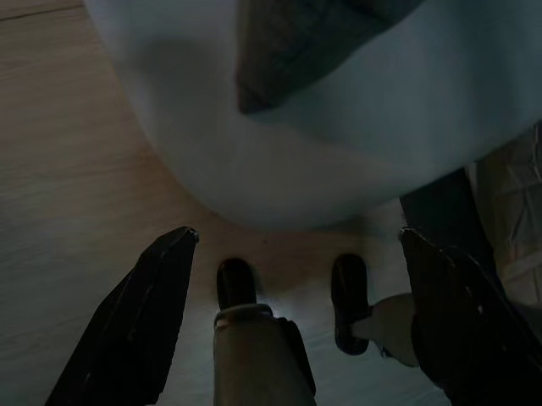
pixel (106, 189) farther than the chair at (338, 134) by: 34.9 cm.
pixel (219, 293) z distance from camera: 60.1 cm.
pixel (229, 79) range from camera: 23.3 cm.
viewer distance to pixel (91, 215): 59.4 cm.
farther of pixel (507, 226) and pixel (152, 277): Pixel (507, 226).
